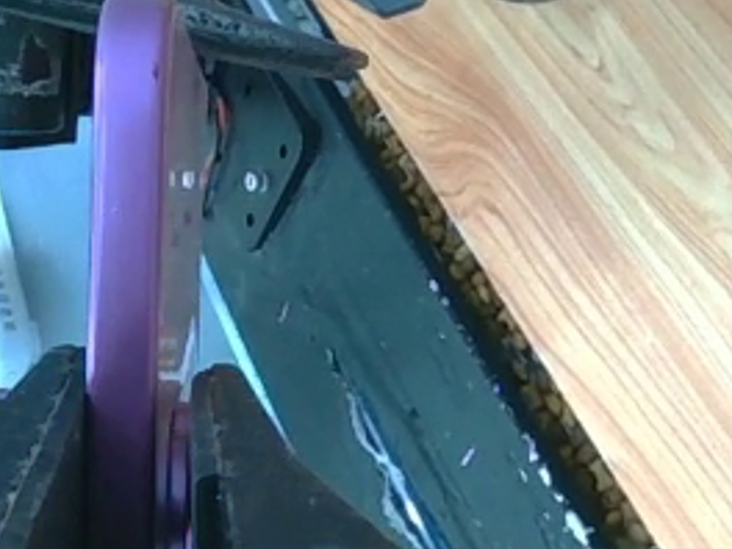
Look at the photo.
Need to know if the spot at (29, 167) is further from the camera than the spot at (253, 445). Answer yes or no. yes
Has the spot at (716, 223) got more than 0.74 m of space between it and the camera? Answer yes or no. no
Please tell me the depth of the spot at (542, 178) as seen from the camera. Approximately 0.377 m.
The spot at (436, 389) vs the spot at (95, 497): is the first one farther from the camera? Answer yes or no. yes
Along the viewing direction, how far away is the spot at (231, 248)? The camera is 0.528 m from the spot at (231, 248).
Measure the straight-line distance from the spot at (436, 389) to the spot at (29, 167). Just about 0.427 m.
